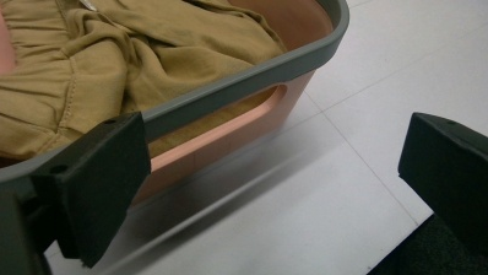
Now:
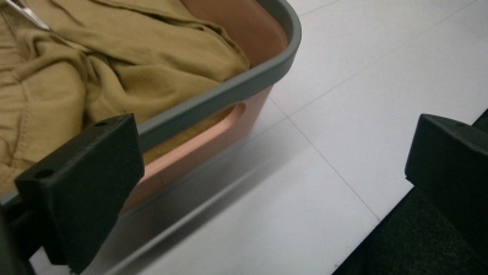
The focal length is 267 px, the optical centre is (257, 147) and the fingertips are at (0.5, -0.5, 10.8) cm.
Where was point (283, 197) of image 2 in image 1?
[315, 192]
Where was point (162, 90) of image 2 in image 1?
[202, 70]
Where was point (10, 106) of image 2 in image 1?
[59, 77]
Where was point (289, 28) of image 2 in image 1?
[336, 12]
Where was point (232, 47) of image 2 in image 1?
[270, 35]
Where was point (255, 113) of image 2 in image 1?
[292, 103]
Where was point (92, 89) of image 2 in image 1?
[132, 69]
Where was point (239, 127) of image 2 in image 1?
[274, 115]
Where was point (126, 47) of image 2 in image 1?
[168, 29]
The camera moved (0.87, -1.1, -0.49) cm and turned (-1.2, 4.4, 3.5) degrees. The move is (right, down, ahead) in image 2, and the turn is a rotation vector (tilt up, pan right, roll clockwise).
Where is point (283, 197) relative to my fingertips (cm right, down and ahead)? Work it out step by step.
Same point in image 1: (315, 192)
Lens distortion: small
Without the rotation = (315, 192) rotated by (1.2, -4.4, -3.5) degrees = (296, 183)
Disparity in y = 183 − 197 = -14 px
Pixels from centre = 183 − 147 = 36 px
Depth = (focal length × move down − pixels from centre × move ahead) ÷ disparity = (267 × (-1.1) − 36 × (-0.49)) ÷ (-14) = (-293.7 − (-17.64)) ÷ (-14) = -276.06 ÷ (-14) = 19.7 cm
Right of the camera = (x − centre x) × depth ÷ focal length = (283 − 257) × 19.7 ÷ 267 = 1.9 cm
Down from the camera = (y − centre y) × depth ÷ focal length = (197 − 147) × 19.7 ÷ 267 = 3.7 cm
From the fingertips = (right, down, depth) − fingertips = (1.9, 3.7, 19.7) − (0.5, -0.5, 10.8) = (1.4, 4.2, 8.9) cm
Would closing now pinch that exact spot? no
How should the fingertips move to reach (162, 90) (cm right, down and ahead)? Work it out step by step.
Same point in image 1: (202, 70)
Lens distortion: small
Without the rotation = (202, 70) rotated by (1.2, -4.4, -3.5) degrees = (175, 67)
Disparity in y = 67 − 90 = -23 px
Pixels from centre = 67 − 147 = -80 px
Depth = (focal length × move down − pixels from centre × move ahead) ÷ disparity = (267 × (-1.1) − (-80) × (-0.49)) ÷ (-23) = (-293.7 − 39.2) ÷ (-23) = -332.9 ÷ (-23) = 14.5 cm
Right of the camera = (x − centre x) × depth ÷ focal length = (162 − 257) × 14.5 ÷ 267 = -5.2 cm
Down from the camera = (y − centre y) × depth ÷ focal length = (90 − 147) × 14.5 ÷ 267 = -3.1 cm
From the fingertips = (right, down, depth) − fingertips = (-5.2, -3.1, 14.5) − (0.5, -0.5, 10.8) = (-5.7, -2.6, 3.7) cm
Would closing now pinch that exact spot? no
